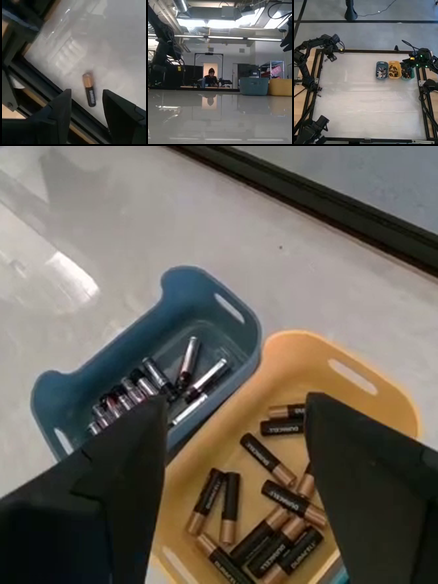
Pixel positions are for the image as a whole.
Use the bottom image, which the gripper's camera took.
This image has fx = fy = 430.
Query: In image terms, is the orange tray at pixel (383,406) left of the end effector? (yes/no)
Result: no
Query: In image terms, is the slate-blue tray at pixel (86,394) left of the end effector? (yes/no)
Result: yes
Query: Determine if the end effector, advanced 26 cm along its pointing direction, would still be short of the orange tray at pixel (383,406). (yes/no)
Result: no
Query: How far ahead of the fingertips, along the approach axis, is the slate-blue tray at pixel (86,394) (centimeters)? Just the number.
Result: 20.3
